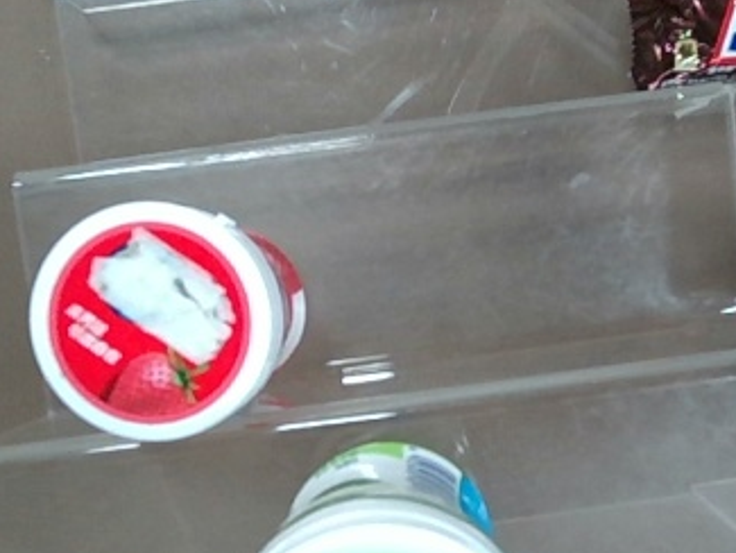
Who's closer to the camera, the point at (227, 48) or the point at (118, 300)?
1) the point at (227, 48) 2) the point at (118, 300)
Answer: 2
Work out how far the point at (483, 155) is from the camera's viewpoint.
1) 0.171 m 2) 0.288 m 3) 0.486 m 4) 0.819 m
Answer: 2
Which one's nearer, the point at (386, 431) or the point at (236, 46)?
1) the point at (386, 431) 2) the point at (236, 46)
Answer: 1
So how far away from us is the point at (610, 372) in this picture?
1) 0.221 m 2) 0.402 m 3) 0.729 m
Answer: 1
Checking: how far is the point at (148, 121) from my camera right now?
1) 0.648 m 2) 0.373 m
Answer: 2
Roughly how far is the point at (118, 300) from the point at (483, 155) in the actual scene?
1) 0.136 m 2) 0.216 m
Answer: 1
